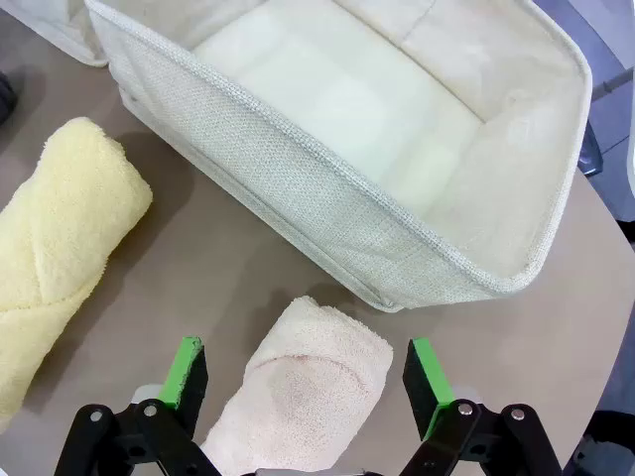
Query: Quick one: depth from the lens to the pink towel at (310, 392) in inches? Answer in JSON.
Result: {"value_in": 6.7}
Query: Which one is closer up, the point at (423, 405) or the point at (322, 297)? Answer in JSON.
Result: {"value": "point at (423, 405)"}
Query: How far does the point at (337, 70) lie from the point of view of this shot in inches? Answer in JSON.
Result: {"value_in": 10.7}
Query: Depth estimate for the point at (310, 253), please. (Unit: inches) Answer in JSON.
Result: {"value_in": 9.6}
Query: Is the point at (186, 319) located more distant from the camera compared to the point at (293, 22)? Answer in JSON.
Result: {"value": false}
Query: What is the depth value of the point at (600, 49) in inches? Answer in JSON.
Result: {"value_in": 56.8}
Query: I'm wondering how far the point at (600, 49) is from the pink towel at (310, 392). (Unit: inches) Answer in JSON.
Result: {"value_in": 97.9}
